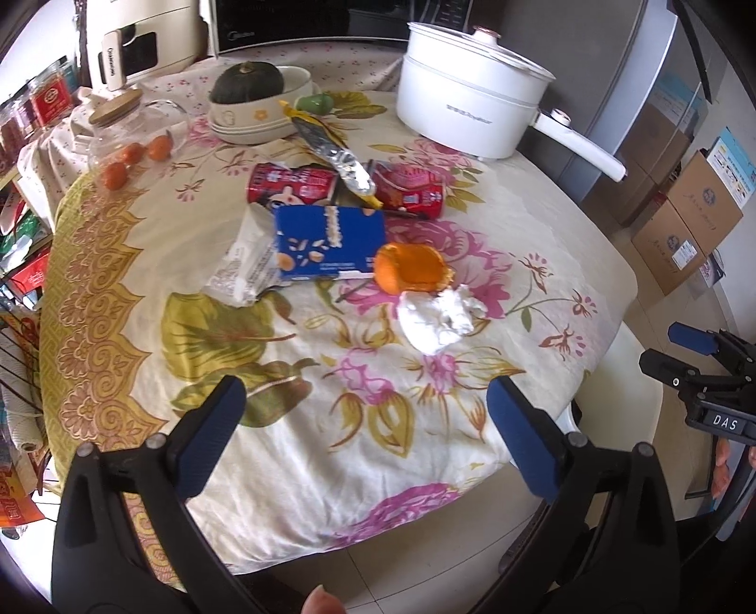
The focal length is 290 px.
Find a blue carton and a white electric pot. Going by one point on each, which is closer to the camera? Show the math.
Blue carton: at (321, 242), depth ≈ 22.3 cm
White electric pot: at (468, 92), depth ≈ 28.6 cm
Depths: 22.3 < 28.6
Closer to the camera: blue carton
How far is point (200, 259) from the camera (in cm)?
24.1
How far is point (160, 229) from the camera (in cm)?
25.2
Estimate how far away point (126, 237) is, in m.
0.241
